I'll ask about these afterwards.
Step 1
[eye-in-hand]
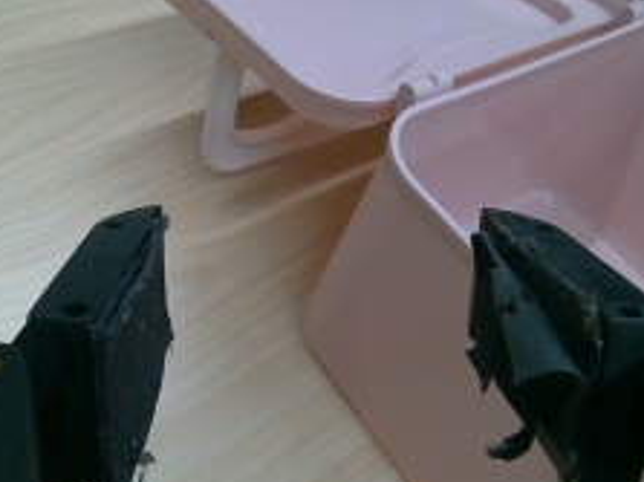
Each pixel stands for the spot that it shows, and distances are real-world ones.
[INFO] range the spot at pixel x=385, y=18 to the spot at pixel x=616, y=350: 0.265m
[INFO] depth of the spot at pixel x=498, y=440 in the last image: 0.211m
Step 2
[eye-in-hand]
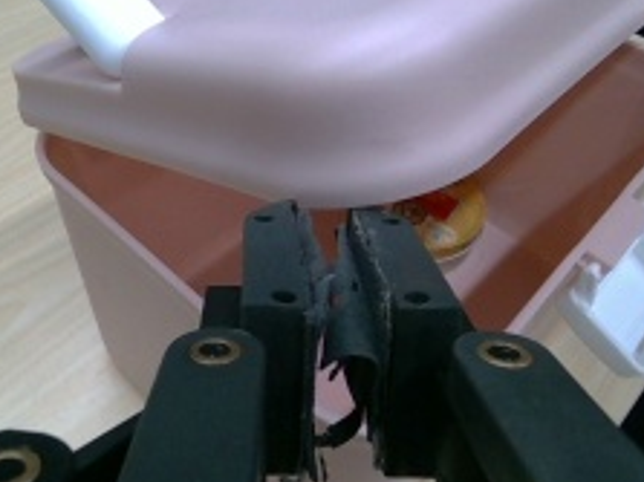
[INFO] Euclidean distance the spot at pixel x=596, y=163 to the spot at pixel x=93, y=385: 0.252m
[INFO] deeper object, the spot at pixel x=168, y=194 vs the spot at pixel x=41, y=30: the spot at pixel x=41, y=30
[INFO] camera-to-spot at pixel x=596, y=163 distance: 0.300m
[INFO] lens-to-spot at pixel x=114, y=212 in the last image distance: 0.254m
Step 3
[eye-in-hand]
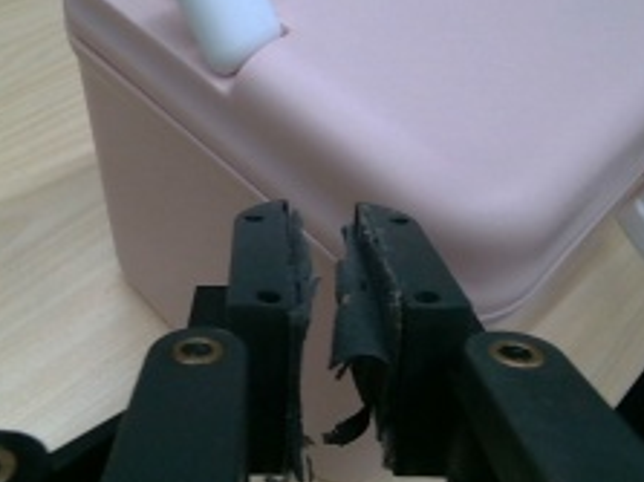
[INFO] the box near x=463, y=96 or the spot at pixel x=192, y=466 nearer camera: the spot at pixel x=192, y=466
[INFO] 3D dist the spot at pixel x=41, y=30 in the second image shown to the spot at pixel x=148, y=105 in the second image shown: 0.377m
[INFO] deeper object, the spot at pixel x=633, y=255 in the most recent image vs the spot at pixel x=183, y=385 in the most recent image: the spot at pixel x=633, y=255 in the most recent image
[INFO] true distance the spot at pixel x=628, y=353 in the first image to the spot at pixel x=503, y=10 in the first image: 0.306m
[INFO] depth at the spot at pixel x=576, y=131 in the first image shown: 0.342m
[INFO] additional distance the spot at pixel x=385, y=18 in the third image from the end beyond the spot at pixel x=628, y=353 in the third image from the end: 0.235m
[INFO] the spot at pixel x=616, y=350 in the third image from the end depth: 0.074m
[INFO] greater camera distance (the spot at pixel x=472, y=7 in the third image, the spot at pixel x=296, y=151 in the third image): the spot at pixel x=472, y=7 in the third image
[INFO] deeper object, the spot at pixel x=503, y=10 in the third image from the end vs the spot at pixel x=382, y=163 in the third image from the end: the spot at pixel x=503, y=10 in the third image from the end
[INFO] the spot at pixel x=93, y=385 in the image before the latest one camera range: 0.275m
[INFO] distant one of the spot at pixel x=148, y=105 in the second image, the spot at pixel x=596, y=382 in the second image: the spot at pixel x=596, y=382 in the second image
